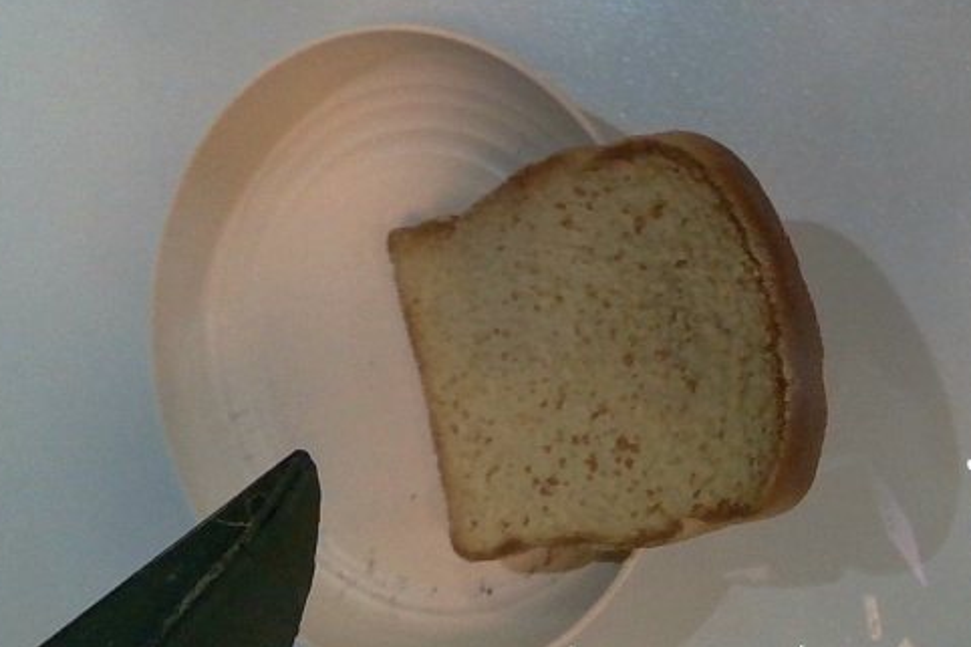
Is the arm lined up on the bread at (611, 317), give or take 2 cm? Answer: No.
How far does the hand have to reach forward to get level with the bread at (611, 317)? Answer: 10.7 cm.
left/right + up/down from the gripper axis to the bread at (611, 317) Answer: Left: 0.1 cm, then down: 3.9 cm.
